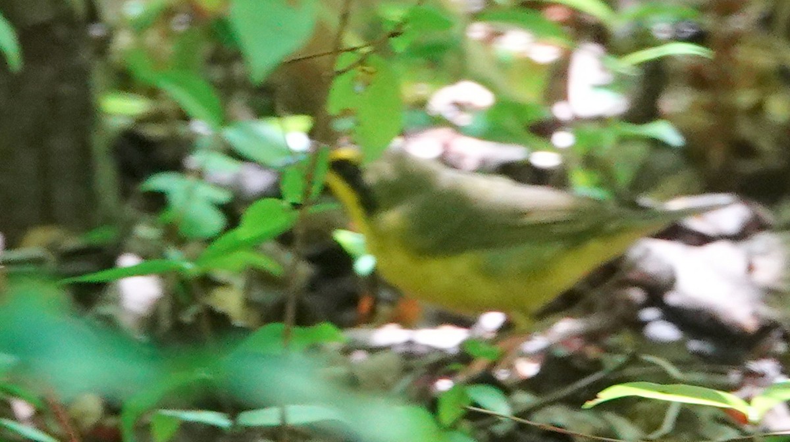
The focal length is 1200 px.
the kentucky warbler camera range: 373 mm
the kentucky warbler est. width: 41 mm
